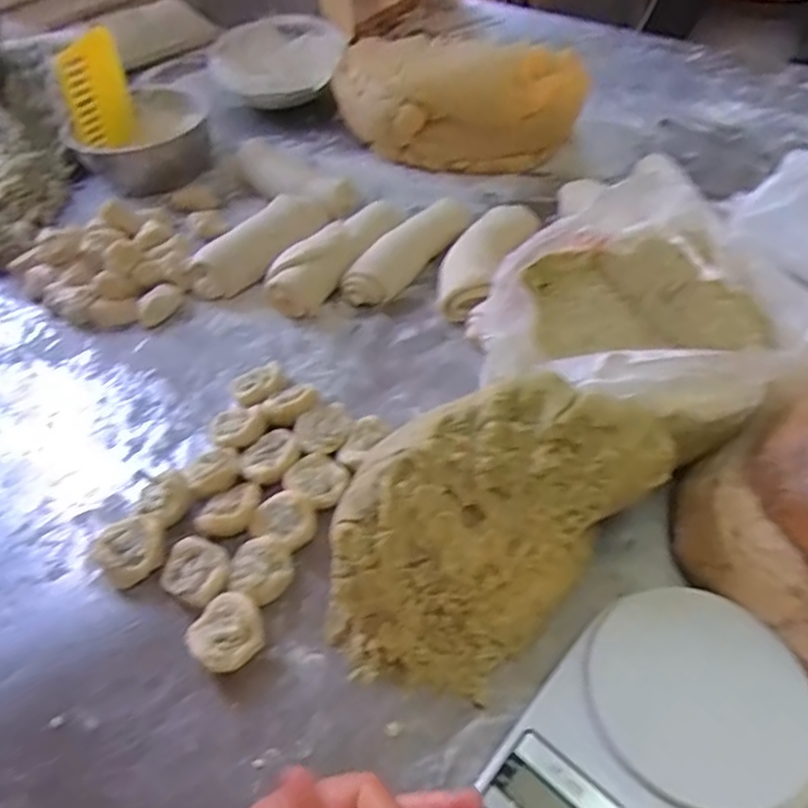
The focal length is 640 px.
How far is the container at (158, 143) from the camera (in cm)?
91.2
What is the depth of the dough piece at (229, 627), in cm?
47.1
